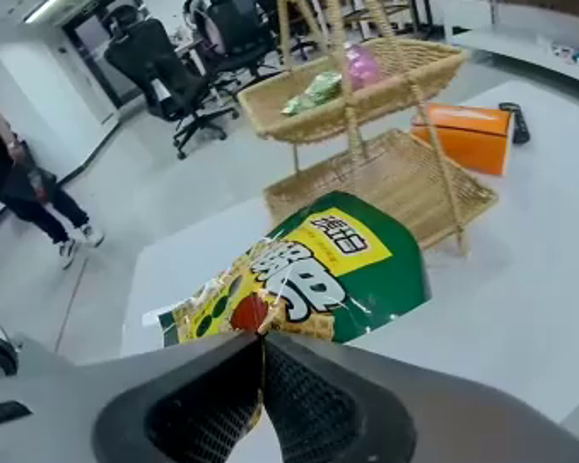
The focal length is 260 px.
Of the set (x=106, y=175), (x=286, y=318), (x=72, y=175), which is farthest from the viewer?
(x=72, y=175)

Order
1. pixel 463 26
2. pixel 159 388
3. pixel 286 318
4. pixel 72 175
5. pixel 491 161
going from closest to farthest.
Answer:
pixel 159 388 < pixel 286 318 < pixel 491 161 < pixel 463 26 < pixel 72 175

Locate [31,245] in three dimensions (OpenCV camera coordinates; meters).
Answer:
(-2.830, 0.224, 2.086)

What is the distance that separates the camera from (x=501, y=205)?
31.2cm

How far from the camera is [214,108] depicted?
2521 millimetres

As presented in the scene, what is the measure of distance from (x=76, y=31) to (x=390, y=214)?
6350 mm

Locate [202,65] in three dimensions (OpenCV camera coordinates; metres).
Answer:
(-0.873, -1.692, 2.236)

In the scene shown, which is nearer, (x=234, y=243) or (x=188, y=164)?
(x=234, y=243)

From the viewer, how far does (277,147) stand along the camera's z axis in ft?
5.102

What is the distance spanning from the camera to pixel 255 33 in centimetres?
204.8

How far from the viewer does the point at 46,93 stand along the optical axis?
274.1 cm

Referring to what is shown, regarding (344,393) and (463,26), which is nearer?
(344,393)

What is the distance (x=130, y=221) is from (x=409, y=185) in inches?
71.35

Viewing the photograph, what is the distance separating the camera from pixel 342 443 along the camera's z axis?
74mm

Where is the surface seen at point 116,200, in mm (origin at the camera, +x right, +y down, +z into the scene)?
(-1503, -247, 1962)

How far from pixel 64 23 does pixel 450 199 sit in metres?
6.490

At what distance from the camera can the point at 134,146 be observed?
2.952 metres

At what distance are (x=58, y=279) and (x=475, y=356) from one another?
219.6cm

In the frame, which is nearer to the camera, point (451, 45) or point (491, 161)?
point (491, 161)

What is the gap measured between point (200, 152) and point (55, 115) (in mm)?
3307

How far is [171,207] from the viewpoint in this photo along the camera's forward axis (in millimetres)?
1546

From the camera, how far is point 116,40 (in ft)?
3.913

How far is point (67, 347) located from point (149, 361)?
1537 mm
